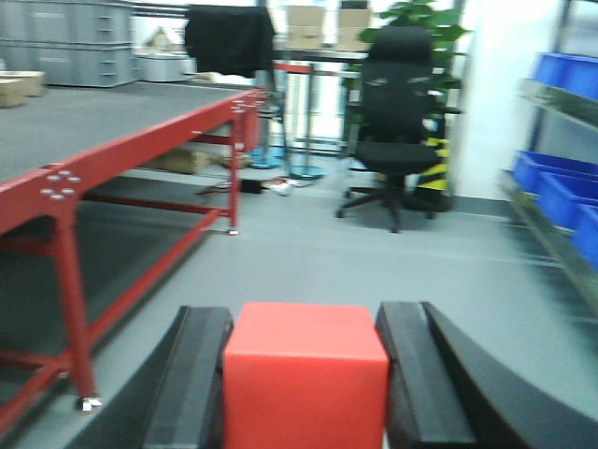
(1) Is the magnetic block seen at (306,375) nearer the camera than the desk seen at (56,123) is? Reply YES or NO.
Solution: YES.
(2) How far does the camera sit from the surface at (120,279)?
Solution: The surface at (120,279) sits about 211.2 centimeters away.
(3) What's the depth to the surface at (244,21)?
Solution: Estimated at 234.9 centimeters.
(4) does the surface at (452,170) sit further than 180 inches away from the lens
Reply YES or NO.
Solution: NO.
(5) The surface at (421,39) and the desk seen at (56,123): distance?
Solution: That's roughly 187.7 centimeters.
